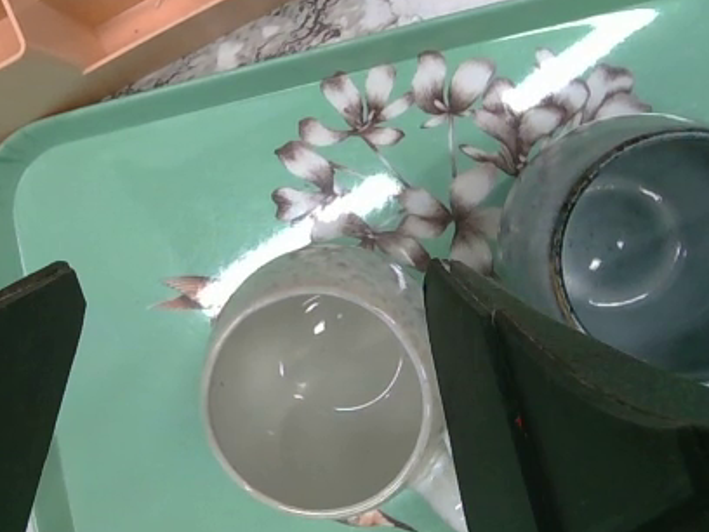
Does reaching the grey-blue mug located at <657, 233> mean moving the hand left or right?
To reach the grey-blue mug located at <657, 233>, the hand has to go right.

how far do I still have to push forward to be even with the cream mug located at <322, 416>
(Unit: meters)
The gripper's remaining advance to be level with the cream mug located at <322, 416> is 0.033 meters.

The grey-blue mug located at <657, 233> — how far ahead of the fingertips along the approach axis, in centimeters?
Counting only the direction the gripper points, the grey-blue mug located at <657, 233> is ahead of the jaw tips by 8.0 centimeters.

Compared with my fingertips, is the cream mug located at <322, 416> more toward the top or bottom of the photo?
The cream mug located at <322, 416> is closer to the bottom edge than the fingertips.

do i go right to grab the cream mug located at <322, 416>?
yes

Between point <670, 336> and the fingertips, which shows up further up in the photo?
In the photo, the fingertips appear further up.

